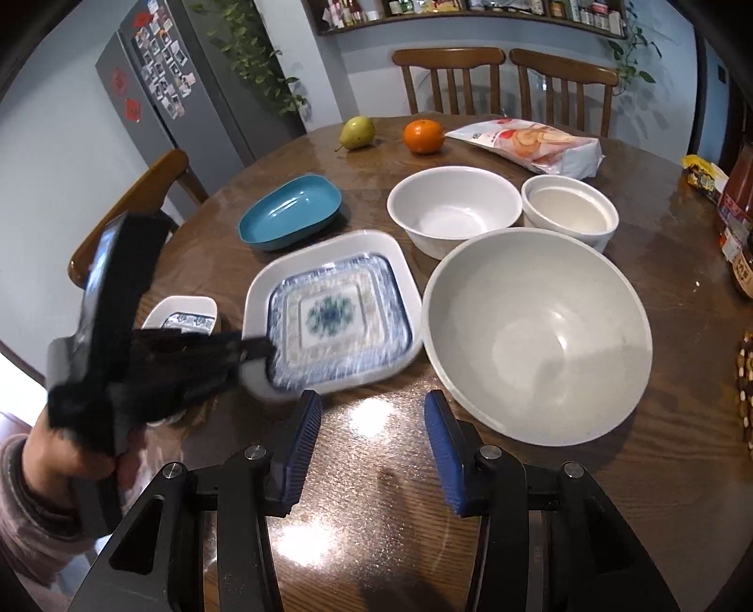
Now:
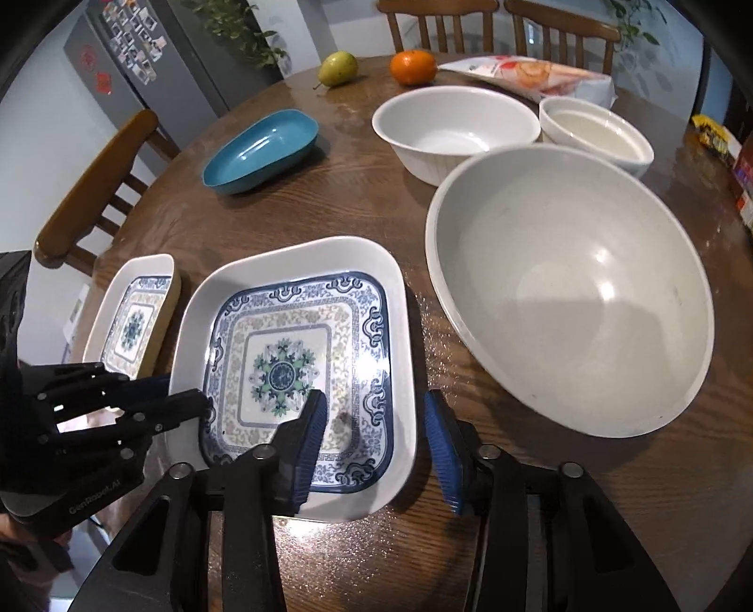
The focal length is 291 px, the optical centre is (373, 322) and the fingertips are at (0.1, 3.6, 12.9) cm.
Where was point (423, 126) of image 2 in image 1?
[429, 202]
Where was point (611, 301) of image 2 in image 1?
[569, 348]
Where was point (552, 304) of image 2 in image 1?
[520, 354]
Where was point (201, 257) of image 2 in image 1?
[238, 303]
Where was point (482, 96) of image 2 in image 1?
[478, 176]
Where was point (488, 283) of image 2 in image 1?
[469, 341]
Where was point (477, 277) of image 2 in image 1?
[461, 336]
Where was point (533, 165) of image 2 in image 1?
[510, 246]
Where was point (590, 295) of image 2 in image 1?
[552, 345]
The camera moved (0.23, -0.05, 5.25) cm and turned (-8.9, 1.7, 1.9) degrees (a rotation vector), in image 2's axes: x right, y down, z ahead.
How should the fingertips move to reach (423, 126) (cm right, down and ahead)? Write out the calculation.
Match in image 1: (429, 202)
Lens distortion: too large to triangulate
Estimated depth ≈ 19.7 cm
Right of the camera ≈ 4.1 cm
Down from the camera ≈ -16.1 cm
From the fingertips = (right, down, depth) − fingertips = (4.1, -16.1, 19.7) − (0.1, 3.6, 12.9) = (4.0, -19.7, 6.8) cm
Would the fingertips close on that exact spot? no
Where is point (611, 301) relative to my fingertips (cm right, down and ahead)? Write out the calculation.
Match in image 1: (569, 348)
Lens distortion: too large to triangulate
Estimated depth ≈ 11.9 cm
Right of the camera ≈ 13.0 cm
Down from the camera ≈ -1.1 cm
From the fingertips = (right, down, depth) − fingertips = (13.0, -1.1, 11.9) − (0.1, 3.6, 12.9) = (12.9, -4.7, -1.0) cm
Would the fingertips close on that exact spot? no
